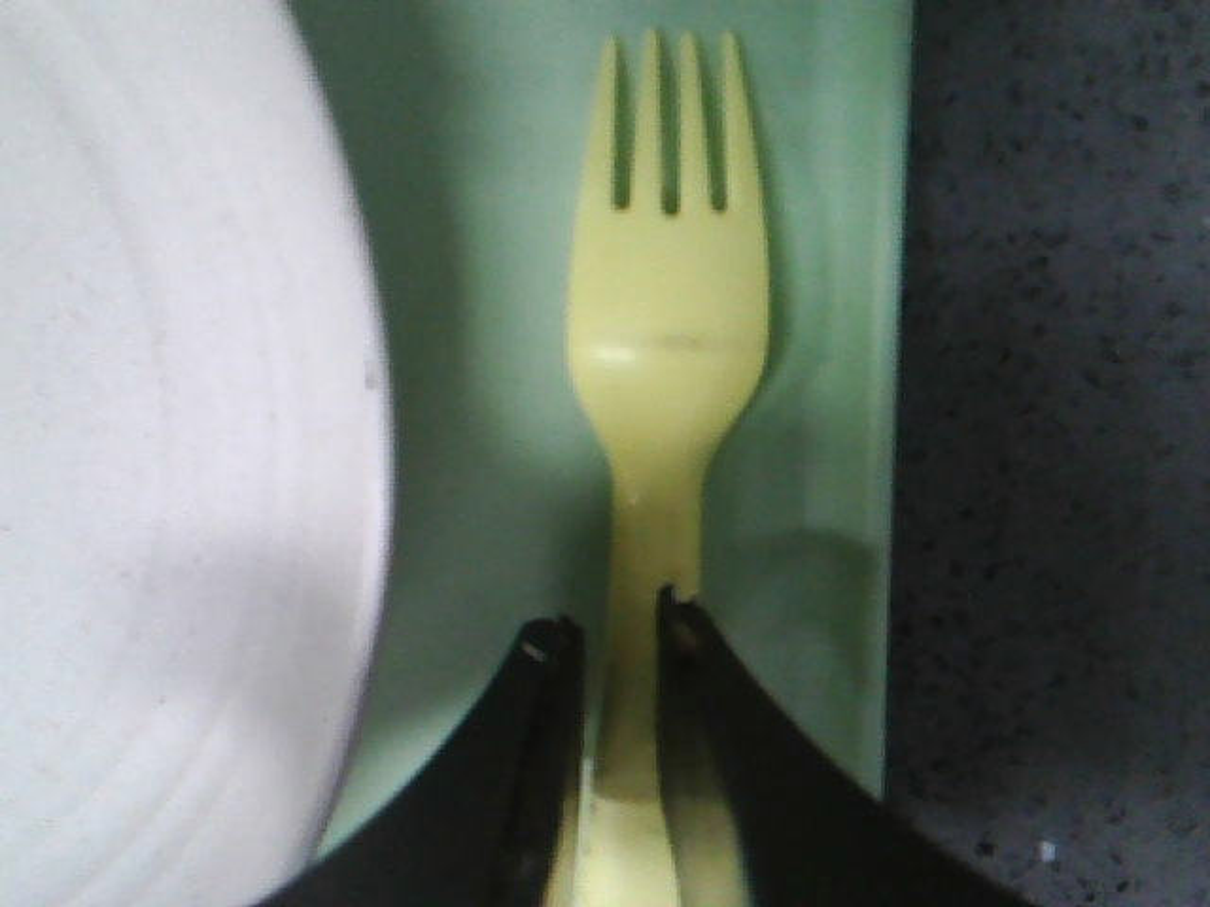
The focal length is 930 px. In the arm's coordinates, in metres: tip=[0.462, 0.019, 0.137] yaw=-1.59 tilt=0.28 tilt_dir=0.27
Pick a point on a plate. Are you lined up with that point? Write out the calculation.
Plate: at (195, 388)
Spot straight below the gripper: (624, 679)
Gap right in the picture ~ -0.059 m
Gap up in the picture ~ 0.038 m
Picture right, in the arm's axes = (cos(yaw), sin(yaw)) = (cos(-1.59), sin(-1.59)) = (-0.019, -1.000)
Picture up, in the arm's axes = (-sin(yaw), cos(yaw)) = (1.000, -0.019)
Move = gap right * picture right + gap up * picture up = -0.059 * (-0.019, -1.000) + 0.038 * (1.000, -0.019) = (0.039, 0.058) m
Goal = tip + move = (0.462, 0.019) + (0.039, 0.058) = (0.501, 0.077) m
Distance to move = sqrt(0.039**2 + 0.058**2) = 0.070 m
Lined up (within 0.02 m)? 0.070 >= 0.02, so no
